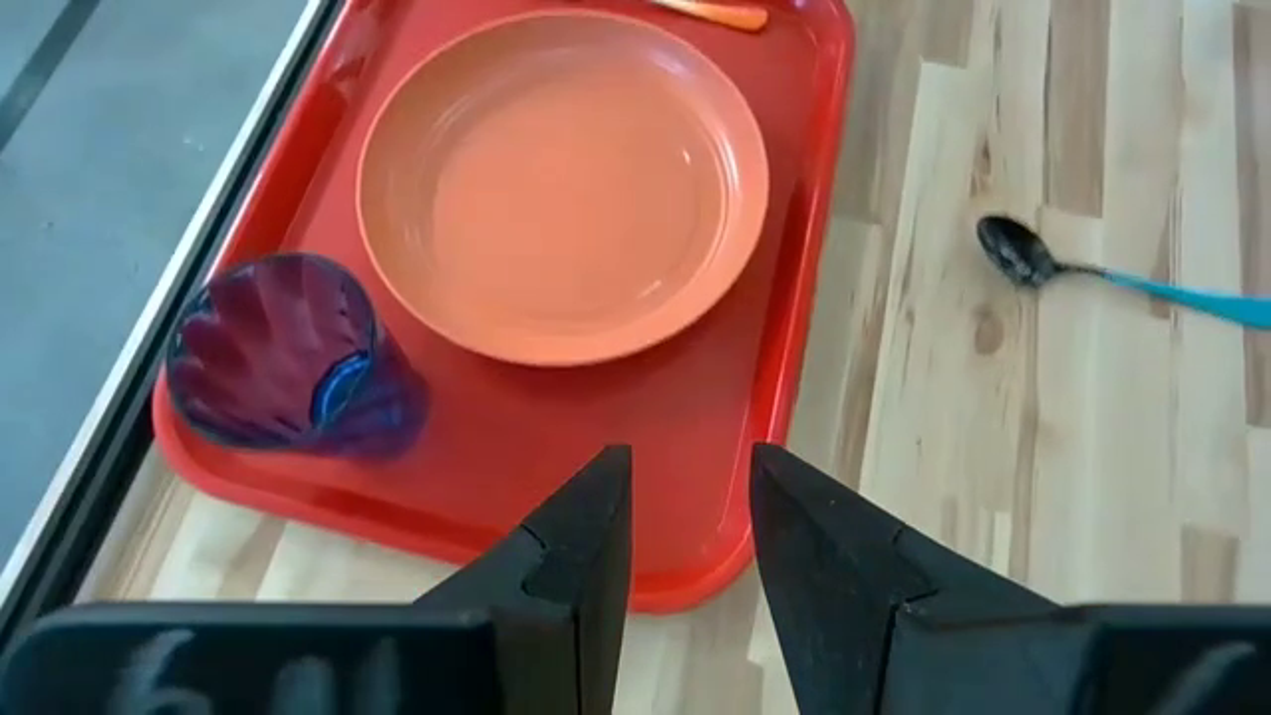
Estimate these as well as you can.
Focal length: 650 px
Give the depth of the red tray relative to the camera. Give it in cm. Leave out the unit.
37.5
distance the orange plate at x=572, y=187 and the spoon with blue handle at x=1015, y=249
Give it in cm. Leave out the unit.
28.4
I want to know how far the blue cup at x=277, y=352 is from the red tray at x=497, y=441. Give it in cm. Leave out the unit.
12.5
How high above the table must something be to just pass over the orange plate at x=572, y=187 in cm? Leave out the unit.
3.6
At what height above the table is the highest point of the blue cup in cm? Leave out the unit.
11.2
